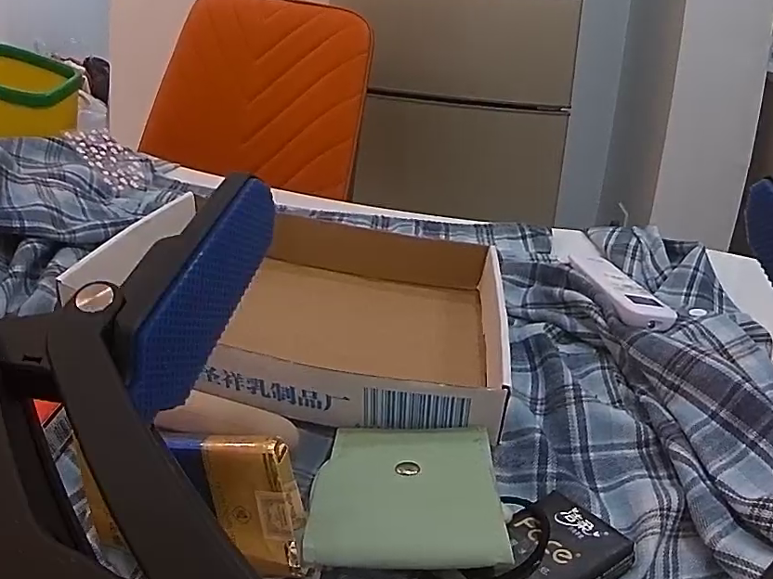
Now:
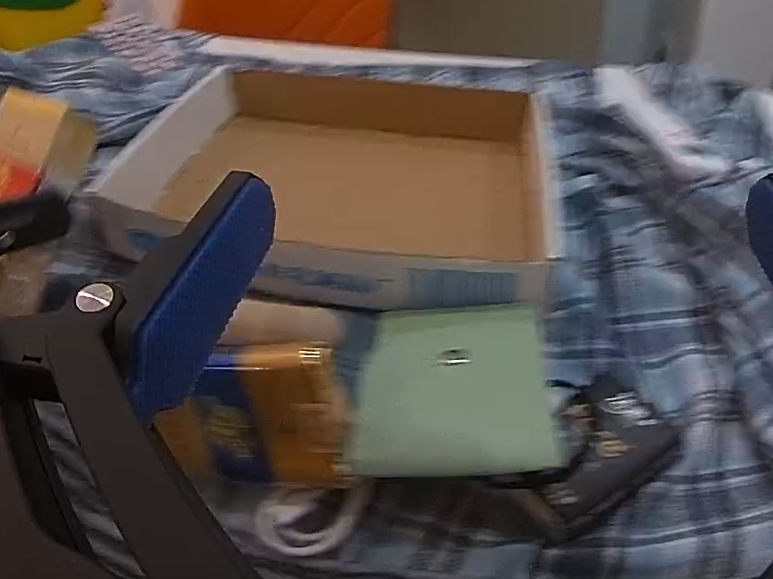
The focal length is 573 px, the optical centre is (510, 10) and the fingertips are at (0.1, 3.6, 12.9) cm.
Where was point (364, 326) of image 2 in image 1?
[318, 440]
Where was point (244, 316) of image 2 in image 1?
[205, 409]
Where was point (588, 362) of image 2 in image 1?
[539, 484]
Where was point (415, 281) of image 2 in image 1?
[371, 401]
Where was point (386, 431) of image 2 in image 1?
[340, 526]
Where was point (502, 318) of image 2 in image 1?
[454, 439]
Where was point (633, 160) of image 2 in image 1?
[584, 310]
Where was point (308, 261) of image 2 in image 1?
[268, 374]
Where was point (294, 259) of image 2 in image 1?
[255, 370]
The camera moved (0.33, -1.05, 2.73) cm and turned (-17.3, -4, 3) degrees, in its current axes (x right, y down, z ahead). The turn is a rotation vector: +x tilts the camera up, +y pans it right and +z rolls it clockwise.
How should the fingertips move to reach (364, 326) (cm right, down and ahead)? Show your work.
Same point in image 1: (318, 440)
Lens distortion: too large to triangulate
Depth by eye ≈ 23.9 cm
Right of the camera ≈ -7.0 cm
Down from the camera ≈ 15.2 cm
Offset = (right, down, depth) − fingertips = (-7.0, 15.2, 23.9) − (0.1, 3.6, 12.9) = (-7.1, 11.6, 11.0) cm
If I closed now, would that point be between the fingertips? no
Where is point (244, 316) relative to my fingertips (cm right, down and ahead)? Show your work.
Same point in image 1: (205, 409)
Lens distortion: too large to triangulate
Depth by eye ≈ 17.4 cm
Right of the camera ≈ -9.9 cm
Down from the camera ≈ 11.4 cm
Offset = (right, down, depth) − fingertips = (-9.9, 11.4, 17.4) − (0.1, 3.6, 12.9) = (-10.0, 7.8, 4.5) cm
If I closed now, would that point be between the fingertips? no
